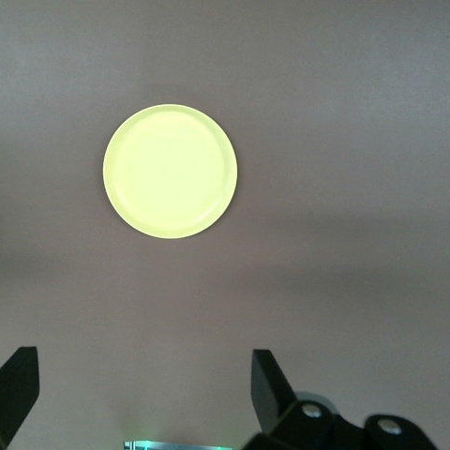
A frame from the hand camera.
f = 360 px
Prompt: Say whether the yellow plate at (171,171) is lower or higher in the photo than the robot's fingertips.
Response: higher

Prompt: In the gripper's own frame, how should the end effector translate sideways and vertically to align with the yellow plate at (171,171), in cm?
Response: right 1.2 cm / up 9.7 cm

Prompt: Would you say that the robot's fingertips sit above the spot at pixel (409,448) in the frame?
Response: yes

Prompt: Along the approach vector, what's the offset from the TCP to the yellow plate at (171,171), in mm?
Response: 365 mm

